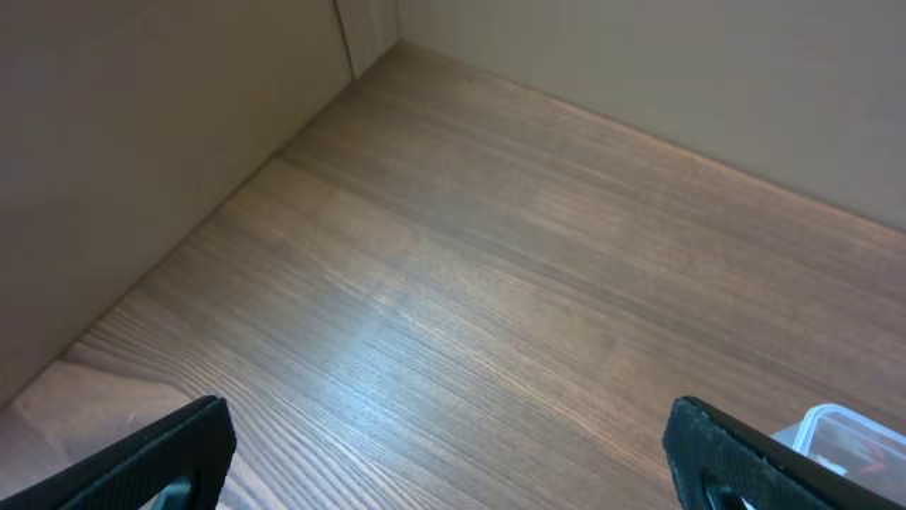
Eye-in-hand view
Tell me the horizontal and vertical moves to align the end effector with the container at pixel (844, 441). [centimetres]
Right by 29.6 centimeters / down by 20.5 centimeters.
How far ahead of your fingertips is the container, counting only the way the gripper faces (centimetres)?
17.8 centimeters.
